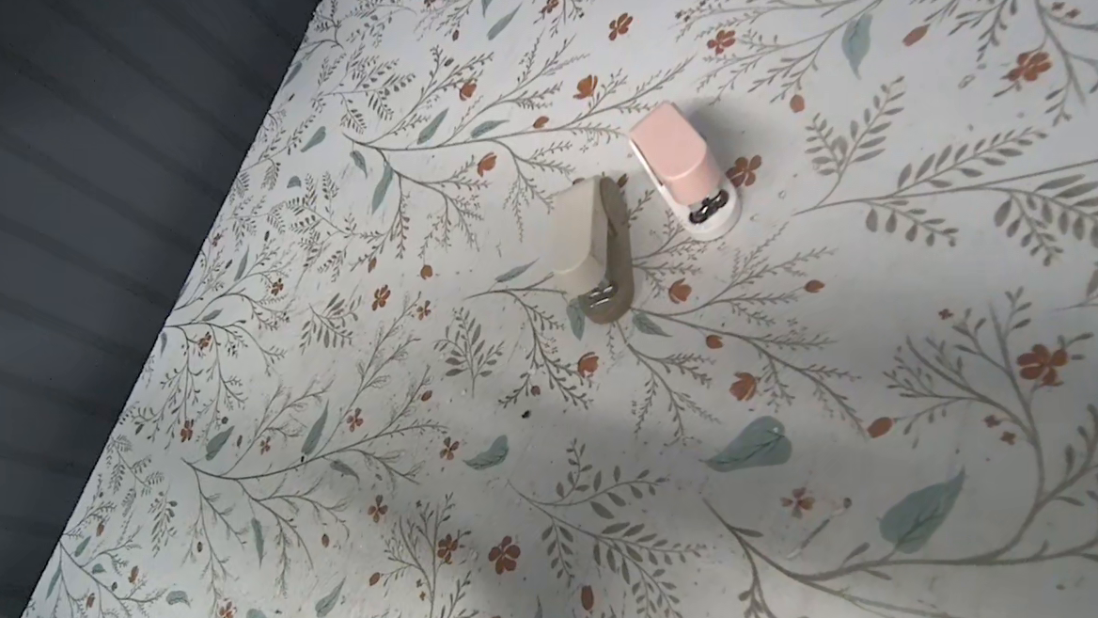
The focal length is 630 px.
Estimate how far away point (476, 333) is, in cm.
35.6
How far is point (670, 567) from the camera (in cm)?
25.1
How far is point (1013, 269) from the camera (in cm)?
21.9
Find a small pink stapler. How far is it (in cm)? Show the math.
Pixel: (667, 143)
Edges: (647, 116), (726, 232)
Size in pixels = sqrt((726 - 647)^2 + (232 - 116)^2) = 140 px
Real size ≈ 6.1 cm
Distance from the camera = focal length * real size / size in pixels = 630 * 6.1 / 140 = 27.4 cm
